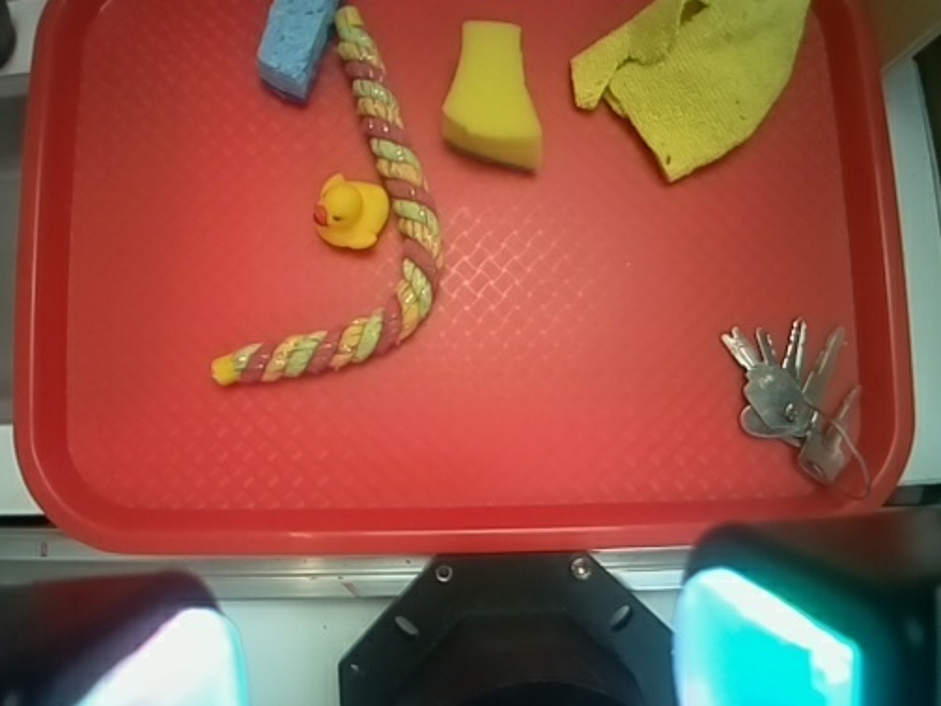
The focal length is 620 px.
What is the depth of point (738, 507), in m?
0.284
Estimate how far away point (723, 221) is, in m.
0.295
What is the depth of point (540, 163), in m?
0.292
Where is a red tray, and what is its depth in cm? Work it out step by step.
Location: (157, 482)
Endpoints: (21, 246), (897, 246)
Apparent size = 897 - 21 = 876 px
Physical size ≈ 40.7 cm
Depth = focal length × physical size / apparent size = 620 × 40.7 / 876 = 28.8 cm
